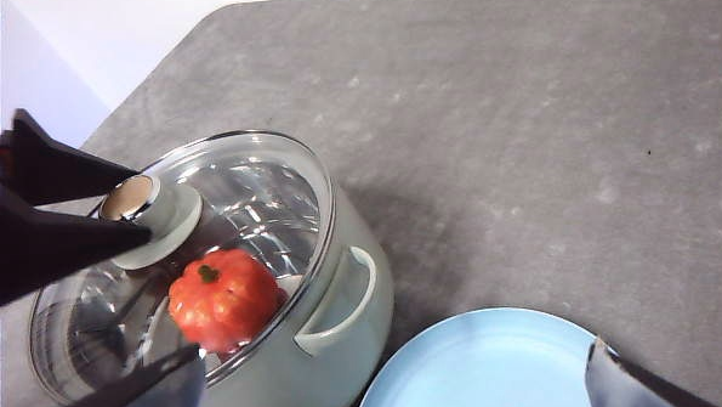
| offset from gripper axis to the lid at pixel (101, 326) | 226 mm left; 132 mm down |
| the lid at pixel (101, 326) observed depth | 420 mm |
